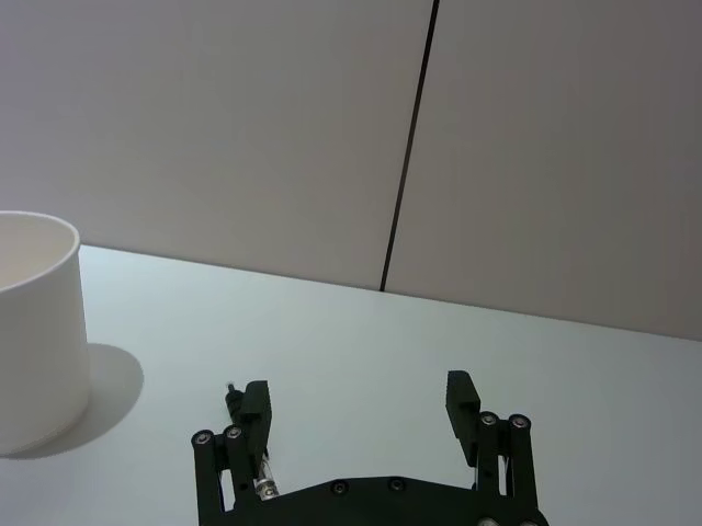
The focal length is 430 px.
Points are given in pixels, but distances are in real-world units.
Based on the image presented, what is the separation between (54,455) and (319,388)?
0.552 ft

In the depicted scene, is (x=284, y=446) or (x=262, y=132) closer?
(x=284, y=446)

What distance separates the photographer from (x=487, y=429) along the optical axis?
145 millimetres

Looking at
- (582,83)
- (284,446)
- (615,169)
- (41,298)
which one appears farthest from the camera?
(615,169)

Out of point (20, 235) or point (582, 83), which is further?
point (582, 83)

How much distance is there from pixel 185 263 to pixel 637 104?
0.408 meters

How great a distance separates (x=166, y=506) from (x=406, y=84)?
0.320 meters

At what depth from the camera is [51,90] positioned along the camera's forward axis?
361mm

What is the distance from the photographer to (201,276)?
1.360 ft

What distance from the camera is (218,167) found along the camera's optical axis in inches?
15.06

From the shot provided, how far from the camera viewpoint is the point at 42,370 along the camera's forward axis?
0.769 feet

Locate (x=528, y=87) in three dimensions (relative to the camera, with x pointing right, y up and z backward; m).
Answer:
(0.134, 0.131, -0.319)

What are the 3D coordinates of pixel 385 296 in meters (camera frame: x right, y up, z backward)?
(0.037, -0.033, -0.429)

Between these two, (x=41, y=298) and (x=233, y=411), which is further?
(x=233, y=411)

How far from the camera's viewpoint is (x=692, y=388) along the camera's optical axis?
1.246 feet

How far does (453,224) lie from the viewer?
388 mm

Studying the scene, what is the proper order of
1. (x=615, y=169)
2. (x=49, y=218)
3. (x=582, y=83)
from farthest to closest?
(x=615, y=169) > (x=582, y=83) > (x=49, y=218)

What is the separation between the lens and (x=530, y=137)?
0.339 meters

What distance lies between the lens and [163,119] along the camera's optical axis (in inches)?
14.36

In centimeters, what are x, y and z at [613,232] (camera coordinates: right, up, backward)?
(23.2, 2.7, -37.4)

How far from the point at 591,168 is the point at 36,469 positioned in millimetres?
433

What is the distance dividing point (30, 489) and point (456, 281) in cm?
35.2

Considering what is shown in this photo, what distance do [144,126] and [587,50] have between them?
35.2cm
